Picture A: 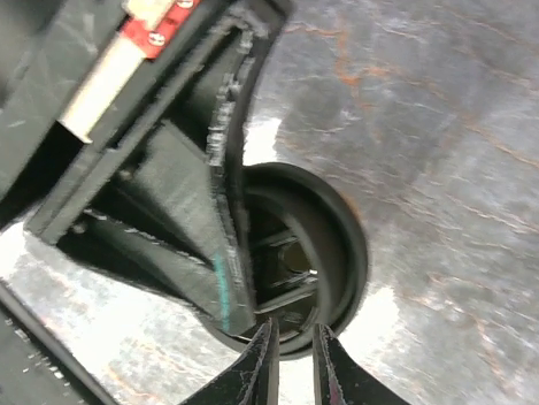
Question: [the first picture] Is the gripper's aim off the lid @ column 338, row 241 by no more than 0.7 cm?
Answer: no

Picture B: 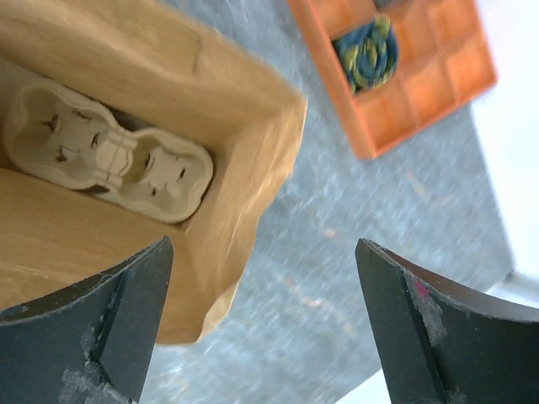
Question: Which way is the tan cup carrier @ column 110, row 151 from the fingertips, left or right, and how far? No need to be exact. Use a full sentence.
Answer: Compared with the fingertips, the tan cup carrier @ column 110, row 151 sits off to the side by 17 cm to the left.

